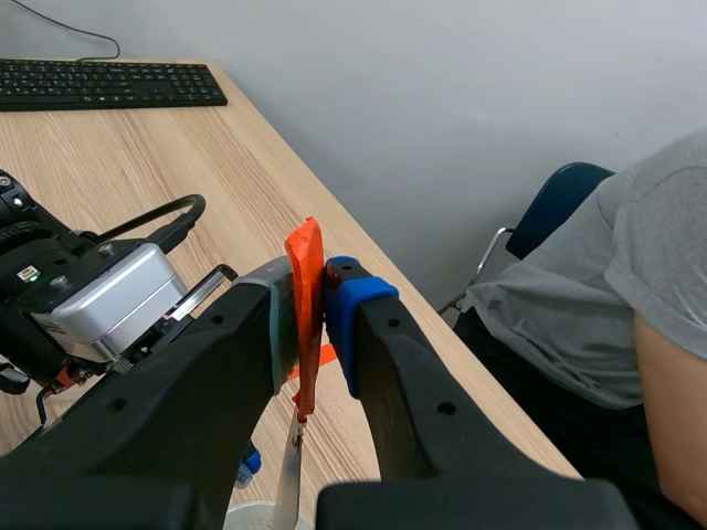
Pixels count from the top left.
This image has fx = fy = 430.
Farther one, the surface at (678, 357) or the orange-red clip located at (303, 260)?

The surface at (678, 357)

The orange-red clip located at (303, 260) and the surface at (514, 126): distance?

Roughly 33.3 inches

depth check: the surface at (446, 218) vs the surface at (514, 126), which is farther

The surface at (446, 218)

Checking: how far is the surface at (225, 103) from my camera right now?

Roughly 28.9 inches

Need to know the nearer one: the surface at (318, 403) or the surface at (27, 24).

The surface at (318, 403)

Could you work out the distance between the surface at (439, 256) and the surface at (678, 357)?

Roughly 25.7 inches

Can you tell how far the surface at (439, 256) is from the camera?

Roughly 42.7 inches

